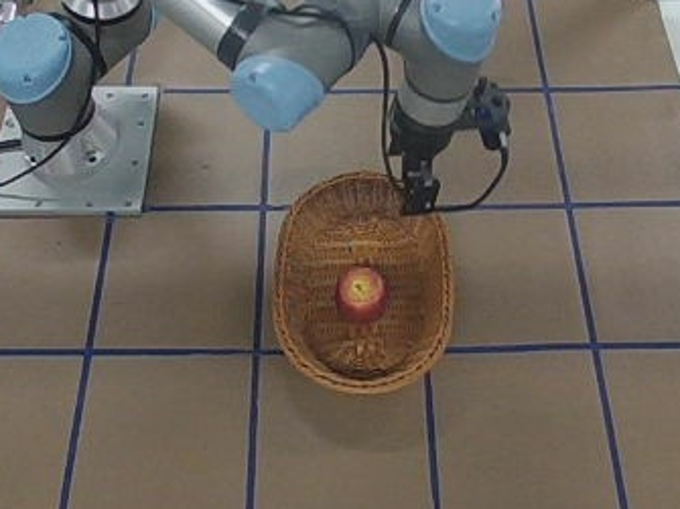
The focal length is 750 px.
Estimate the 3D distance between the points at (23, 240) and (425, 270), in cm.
61.7
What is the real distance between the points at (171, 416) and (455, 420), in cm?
38.6
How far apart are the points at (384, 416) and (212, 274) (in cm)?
33.3
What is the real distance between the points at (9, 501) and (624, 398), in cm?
82.6
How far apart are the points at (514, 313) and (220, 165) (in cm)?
52.2
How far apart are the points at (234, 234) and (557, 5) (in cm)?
75.5
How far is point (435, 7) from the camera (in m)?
0.720
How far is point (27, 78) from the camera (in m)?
1.015
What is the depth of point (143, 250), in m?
1.149
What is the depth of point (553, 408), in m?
1.022
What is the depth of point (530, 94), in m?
1.299
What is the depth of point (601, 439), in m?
1.000
